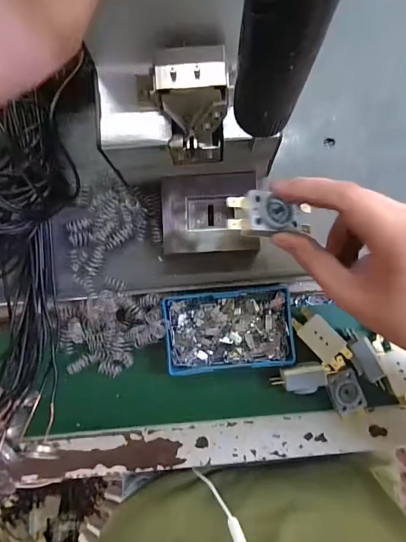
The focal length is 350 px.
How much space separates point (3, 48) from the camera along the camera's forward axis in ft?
0.42

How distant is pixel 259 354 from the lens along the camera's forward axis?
0.32 meters

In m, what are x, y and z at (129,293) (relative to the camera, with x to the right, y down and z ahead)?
(-0.065, 0.020, 0.310)

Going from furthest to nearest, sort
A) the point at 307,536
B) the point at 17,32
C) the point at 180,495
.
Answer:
the point at 180,495 → the point at 307,536 → the point at 17,32

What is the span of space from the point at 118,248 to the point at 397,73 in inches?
11.93

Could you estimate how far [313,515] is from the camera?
296 millimetres

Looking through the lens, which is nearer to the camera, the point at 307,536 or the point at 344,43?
the point at 307,536

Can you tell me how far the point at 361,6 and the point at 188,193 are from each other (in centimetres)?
25.6

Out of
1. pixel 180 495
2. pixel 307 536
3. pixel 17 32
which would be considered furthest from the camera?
pixel 180 495

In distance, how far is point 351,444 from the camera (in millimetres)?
316

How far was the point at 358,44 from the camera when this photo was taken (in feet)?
1.07

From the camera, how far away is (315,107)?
324 millimetres

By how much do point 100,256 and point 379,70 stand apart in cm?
31.0

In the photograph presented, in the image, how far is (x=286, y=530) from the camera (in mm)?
285

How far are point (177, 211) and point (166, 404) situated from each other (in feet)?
0.60

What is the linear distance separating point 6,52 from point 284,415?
32.6 centimetres

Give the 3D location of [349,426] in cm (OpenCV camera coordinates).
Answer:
(13.7, 14.5, 31.8)

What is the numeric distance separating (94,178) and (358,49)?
276 millimetres

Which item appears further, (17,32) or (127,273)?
(127,273)

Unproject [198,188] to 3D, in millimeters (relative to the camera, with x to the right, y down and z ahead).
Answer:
(-4, -71, 298)

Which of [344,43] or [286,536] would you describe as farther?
[344,43]

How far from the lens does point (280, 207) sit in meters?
0.23

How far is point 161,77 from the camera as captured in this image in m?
0.22
